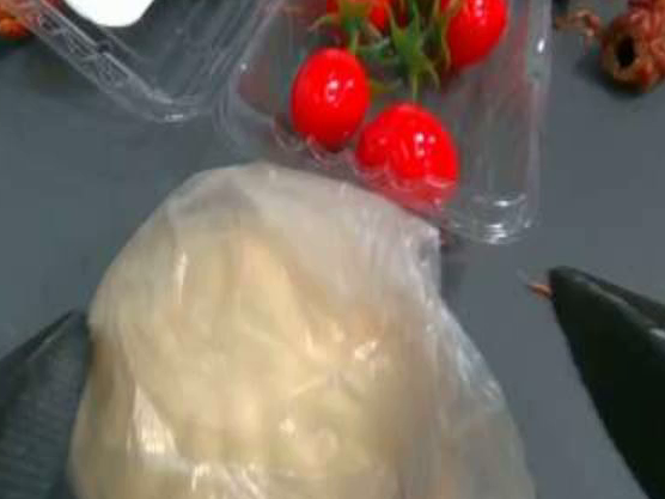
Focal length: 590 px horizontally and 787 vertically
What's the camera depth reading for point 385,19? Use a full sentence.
In camera coordinates, point 385,19 has a depth of 23.2 centimeters.
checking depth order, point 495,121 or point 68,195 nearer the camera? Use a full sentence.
Of point 68,195 and point 495,121, the one nearer the lens is point 68,195.
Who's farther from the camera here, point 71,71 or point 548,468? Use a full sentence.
Out of point 71,71 and point 548,468, the one further from the camera is point 71,71.
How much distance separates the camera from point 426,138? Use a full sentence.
Point 426,138 is at a depth of 17.6 centimeters.
